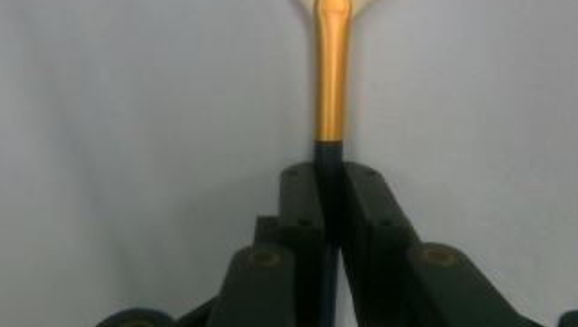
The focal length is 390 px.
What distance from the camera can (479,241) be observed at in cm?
11.5

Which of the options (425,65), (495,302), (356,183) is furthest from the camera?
(425,65)

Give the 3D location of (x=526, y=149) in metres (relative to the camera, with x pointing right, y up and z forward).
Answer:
(0.066, 0.004, 0.109)

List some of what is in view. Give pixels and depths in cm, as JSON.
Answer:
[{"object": "gold ferrule", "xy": [333, 67], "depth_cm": 9.6}]

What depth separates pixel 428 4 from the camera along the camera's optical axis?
0.10 metres

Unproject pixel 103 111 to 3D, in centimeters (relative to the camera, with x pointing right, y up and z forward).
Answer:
(-5.1, 1.5, 10.9)

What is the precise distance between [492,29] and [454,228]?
0.06 m

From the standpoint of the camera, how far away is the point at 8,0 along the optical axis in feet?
0.34

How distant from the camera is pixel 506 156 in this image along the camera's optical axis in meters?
0.11

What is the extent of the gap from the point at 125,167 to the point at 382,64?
78 millimetres

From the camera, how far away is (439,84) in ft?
0.35

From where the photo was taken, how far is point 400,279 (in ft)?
0.23

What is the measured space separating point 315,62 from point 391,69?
0.069ft

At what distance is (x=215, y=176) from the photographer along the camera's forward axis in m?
0.11

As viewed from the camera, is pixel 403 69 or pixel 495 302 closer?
pixel 495 302

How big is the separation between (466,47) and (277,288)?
82 millimetres

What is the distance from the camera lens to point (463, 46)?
0.10 meters
